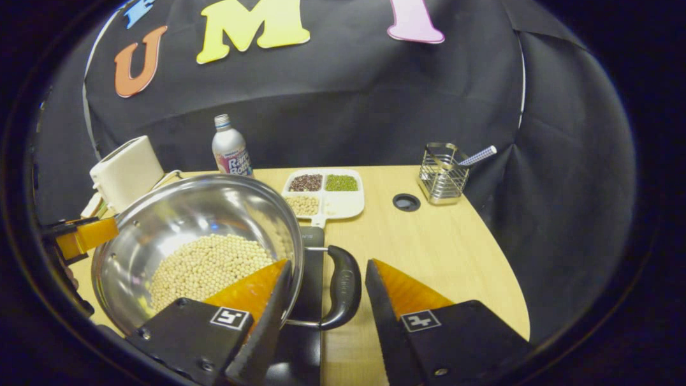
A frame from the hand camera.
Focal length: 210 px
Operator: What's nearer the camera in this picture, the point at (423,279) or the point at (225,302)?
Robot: The point at (225,302)
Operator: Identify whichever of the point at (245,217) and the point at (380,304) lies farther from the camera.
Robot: The point at (245,217)
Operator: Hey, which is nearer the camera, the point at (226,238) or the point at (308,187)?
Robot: The point at (226,238)
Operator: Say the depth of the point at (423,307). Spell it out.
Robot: Eight centimetres
